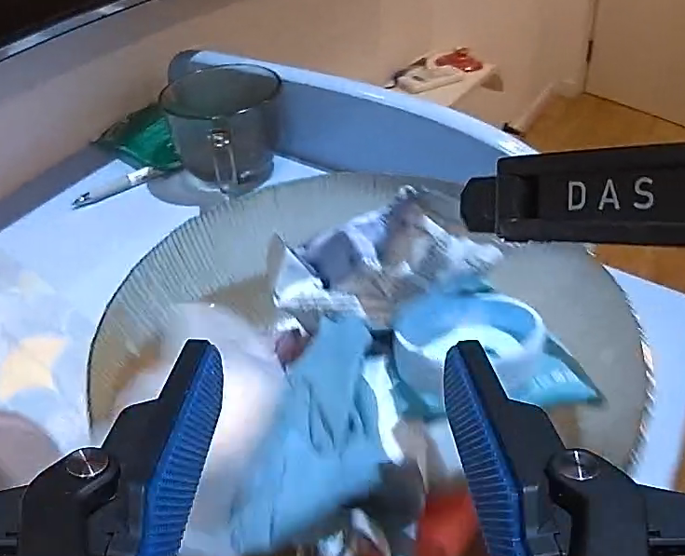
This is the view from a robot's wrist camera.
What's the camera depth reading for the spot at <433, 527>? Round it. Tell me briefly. From where the picture was taken, the spot at <433, 527> is about 0.22 meters away.
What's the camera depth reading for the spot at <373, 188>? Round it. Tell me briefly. From where the picture was taken, the spot at <373, 188> is about 0.37 meters away.
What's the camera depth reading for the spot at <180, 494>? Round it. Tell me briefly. From where the picture was taken, the spot at <180, 494> is about 0.09 meters away.
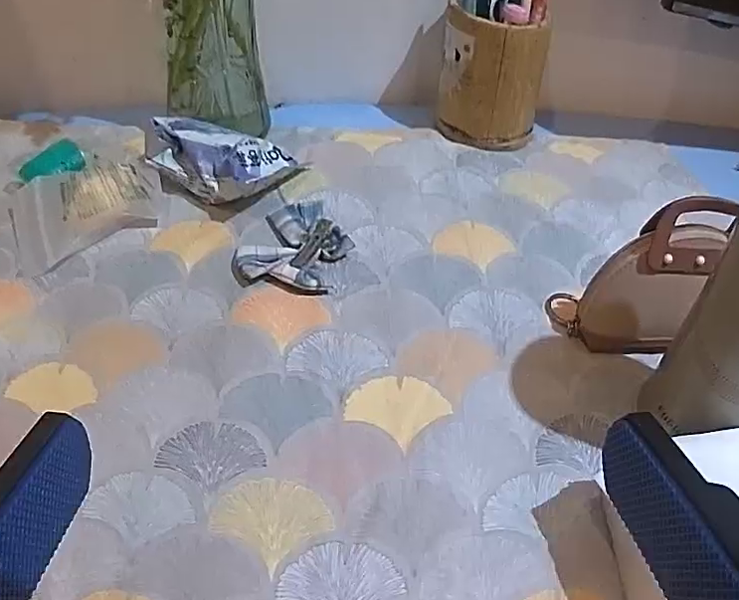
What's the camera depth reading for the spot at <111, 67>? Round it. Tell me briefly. From where the picture was taken, the spot at <111, 67> is about 0.53 meters away.
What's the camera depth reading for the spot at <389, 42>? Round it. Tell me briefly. From where the picture was taken, the spot at <389, 42> is about 0.54 meters away.
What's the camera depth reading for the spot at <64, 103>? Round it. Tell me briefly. From where the picture was taken, the spot at <64, 103> is about 0.55 meters away.
